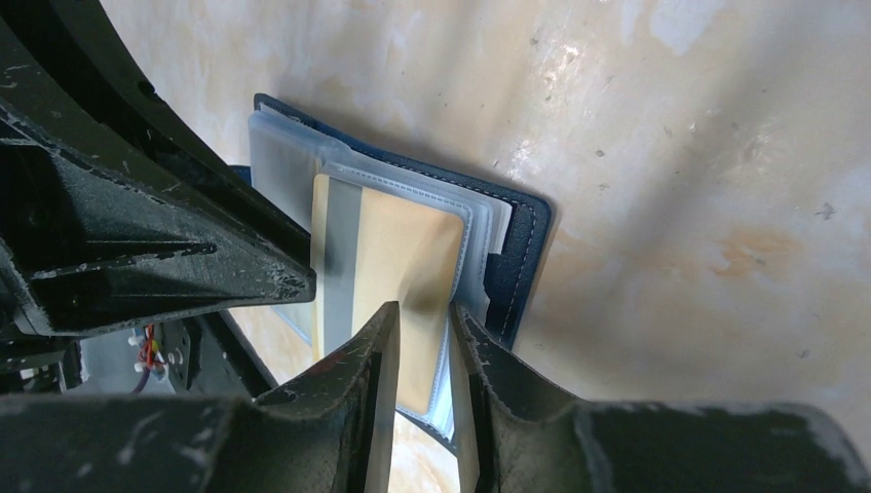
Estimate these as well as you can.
> Would the tan-gold credit card at (406,252) be close enough for the gripper fingertips to reach if they can move at most 5cm in a straight line?
Yes
> Suppose the gripper slides to the right. Is it moving away from the navy cover at (522,258)?
No
